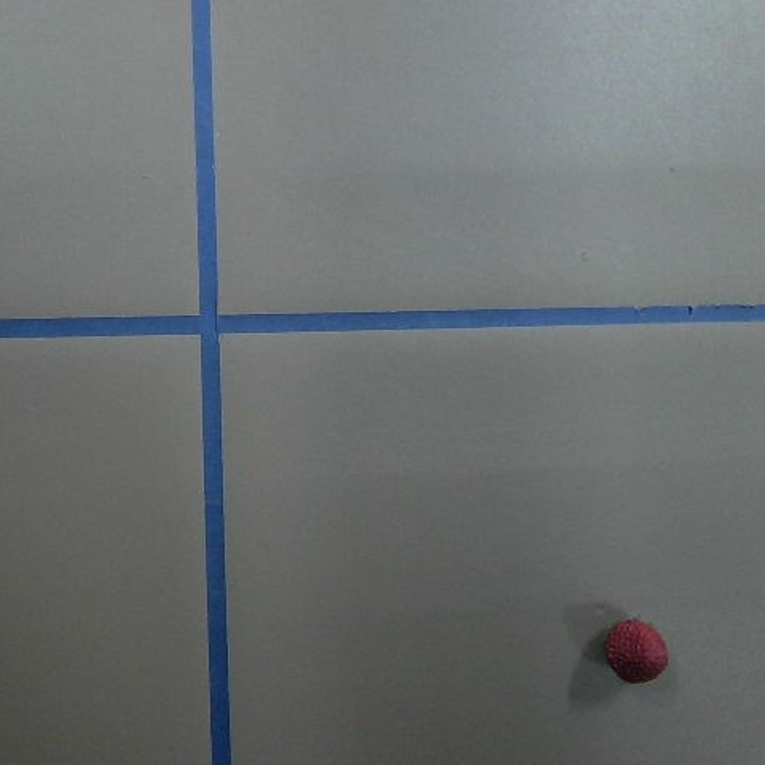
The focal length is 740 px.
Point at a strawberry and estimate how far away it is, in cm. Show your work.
Position in the image: (636, 649)
Endpoints: (616, 671), (655, 631)
Apparent size = √((655 - 616)² + (671 - 631)²) = 56 px
True size ≈ 2.8 cm
Distance = focal length · true size / apparent size = 740 · 2.8 / 56 = 37.0 cm
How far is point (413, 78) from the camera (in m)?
0.401
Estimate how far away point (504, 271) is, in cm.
40.1
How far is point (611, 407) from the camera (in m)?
0.403
